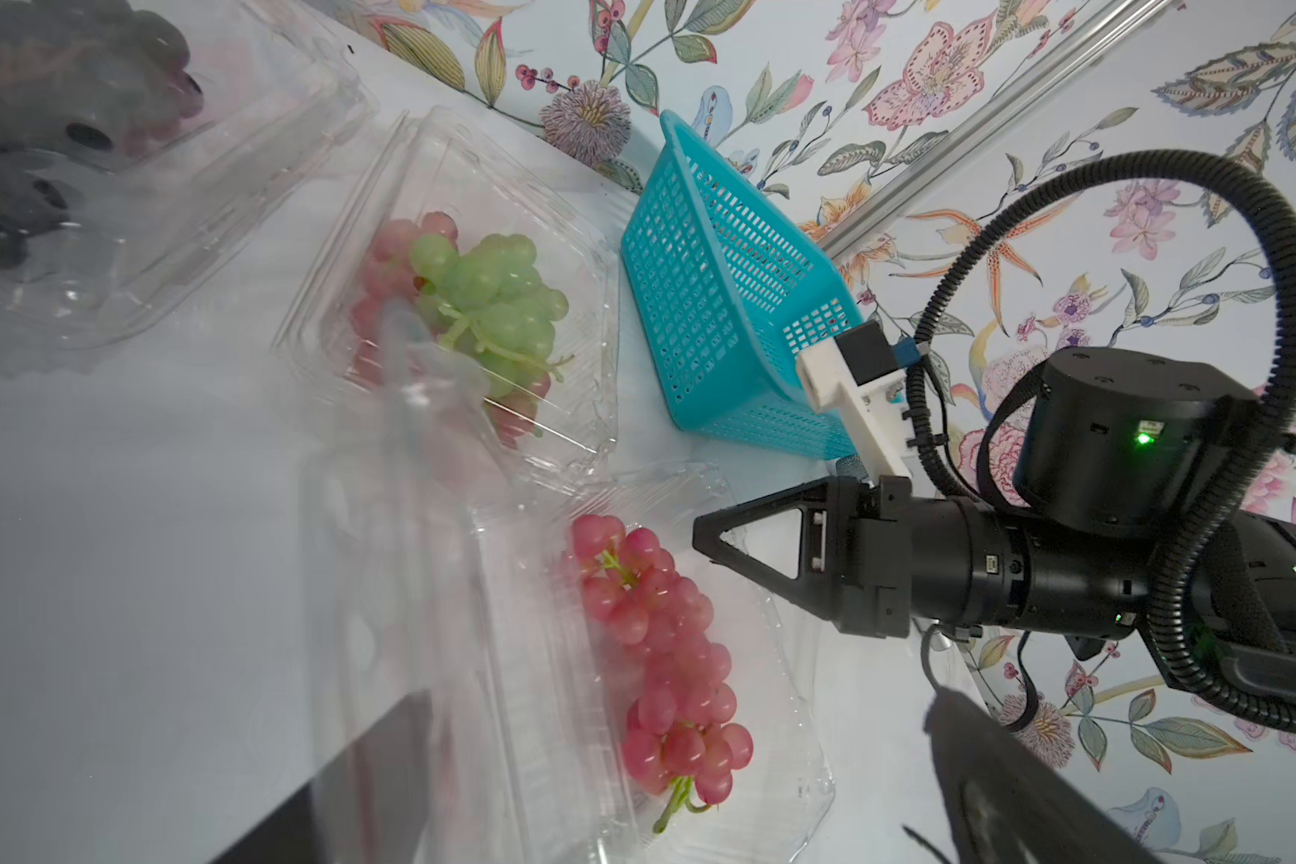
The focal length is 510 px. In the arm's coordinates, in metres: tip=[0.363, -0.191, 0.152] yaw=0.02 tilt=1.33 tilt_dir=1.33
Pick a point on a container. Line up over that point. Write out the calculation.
Container: at (157, 116)
Going straight down, the gripper lands at: (384, 818)
Error right in the image ≈ -0.173 m
Error up in the image ≈ 0.191 m
Image right, in the arm's axes = (cos(yaw), sin(yaw)) = (cos(0.02), sin(0.02)) = (1.000, 0.020)
Image up, in the arm's axes = (-sin(yaw), cos(yaw)) = (-0.020, 1.000)
Move = error right · image right + error up · image up = -0.173 · (1.000, 0.020) + 0.191 · (-0.020, 1.000) = (-0.177, 0.188) m
New position = tip + move = (0.363, -0.191) + (-0.177, 0.188) = (0.186, -0.003) m
Length of the move = √((-0.177)² + 0.188²) = 0.258 m
Lined up before moving (within 0.02 m)? 0.258 ≥ 0.02, so no
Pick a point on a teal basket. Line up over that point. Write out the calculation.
Teal basket: at (721, 312)
Going straight down, the gripper lands at: (384, 818)
Error right in the image ≈ 0.084 m
Error up in the image ≈ 0.269 m
Image right, in the arm's axes = (cos(yaw), sin(yaw)) = (cos(0.02), sin(0.02)) = (1.000, 0.020)
Image up, in the arm's axes = (-sin(yaw), cos(yaw)) = (-0.020, 1.000)
Move = error right · image right + error up · image up = 0.084 · (1.000, 0.020) + 0.269 · (-0.020, 1.000) = (0.079, 0.271) m
New position = tip + move = (0.363, -0.191) + (0.079, 0.271) = (0.442, 0.080) m
Length of the move = √(0.079² + 0.271²) = 0.282 m
Lined up before moving (within 0.02 m)? 0.282 ≥ 0.02, so no
